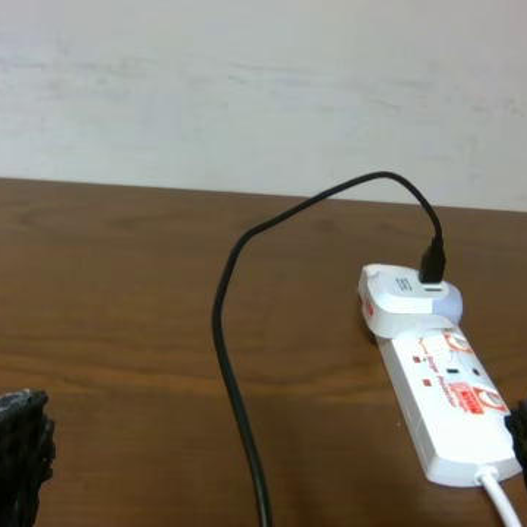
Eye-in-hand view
1. Please tell me how long the white adapter at <456, 409> is. Round it. Reply in plain English.
The maximum extent of the white adapter at <456, 409> is roughly 6 in.
2. Distance of the white adapter at <456, 409> from the lens? Round it. Reply in plain English.
The camera's distance to the white adapter at <456, 409> comes out to 12 in.
